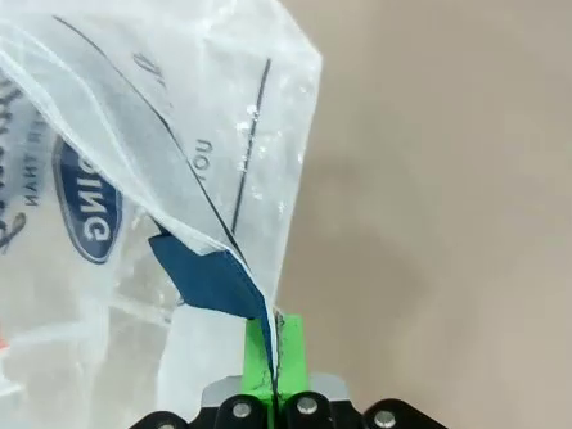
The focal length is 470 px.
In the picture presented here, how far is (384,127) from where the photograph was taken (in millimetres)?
340

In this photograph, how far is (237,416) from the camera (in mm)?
99

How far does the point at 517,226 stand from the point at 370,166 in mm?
121

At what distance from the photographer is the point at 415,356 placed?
34.1 centimetres

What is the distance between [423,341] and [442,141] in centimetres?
15.0

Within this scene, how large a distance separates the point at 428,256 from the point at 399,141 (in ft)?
0.286

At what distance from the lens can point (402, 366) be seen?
34.3 centimetres

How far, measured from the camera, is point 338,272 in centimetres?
35.2

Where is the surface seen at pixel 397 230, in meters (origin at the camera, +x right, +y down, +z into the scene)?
(0.084, 0.011, 0.341)

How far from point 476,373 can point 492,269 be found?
0.271 ft

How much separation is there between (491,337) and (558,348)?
0.061 meters

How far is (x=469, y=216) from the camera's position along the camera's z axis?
327mm

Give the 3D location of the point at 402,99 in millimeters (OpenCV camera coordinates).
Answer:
(89, -86, 335)

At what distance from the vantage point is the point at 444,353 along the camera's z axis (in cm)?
33.5

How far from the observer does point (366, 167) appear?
0.345 meters

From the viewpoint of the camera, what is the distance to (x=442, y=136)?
1.078 feet

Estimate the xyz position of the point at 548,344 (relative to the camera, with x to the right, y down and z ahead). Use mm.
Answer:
(209, 98, 316)
